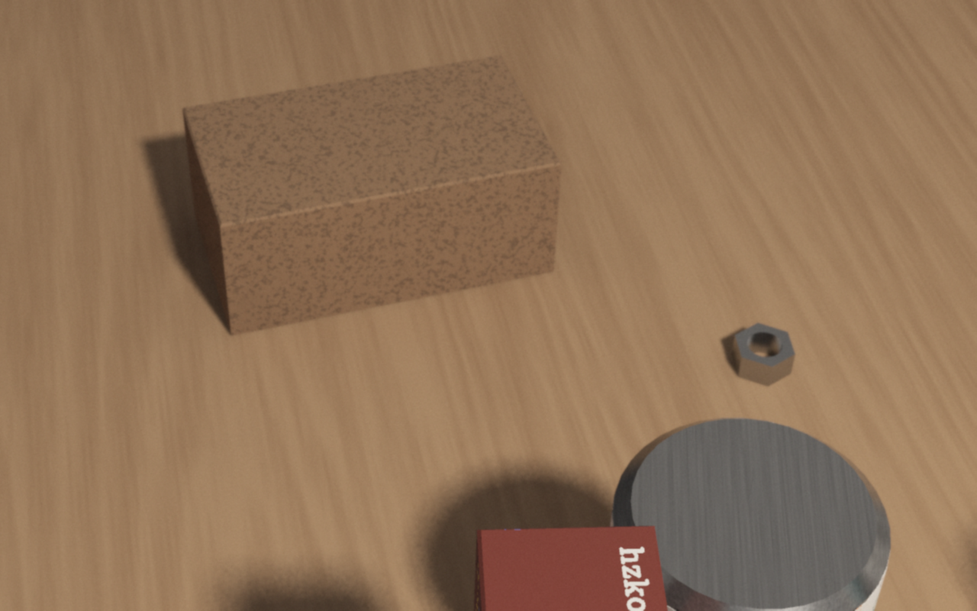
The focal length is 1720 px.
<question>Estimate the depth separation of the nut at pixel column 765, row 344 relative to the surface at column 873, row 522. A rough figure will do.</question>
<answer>About 0.21 m.</answer>
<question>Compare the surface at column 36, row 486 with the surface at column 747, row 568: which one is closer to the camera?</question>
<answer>The surface at column 747, row 568.</answer>
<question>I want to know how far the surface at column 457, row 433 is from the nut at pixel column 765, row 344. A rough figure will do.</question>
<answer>About 0.12 m.</answer>
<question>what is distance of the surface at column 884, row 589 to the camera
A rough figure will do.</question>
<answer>About 0.54 m.</answer>
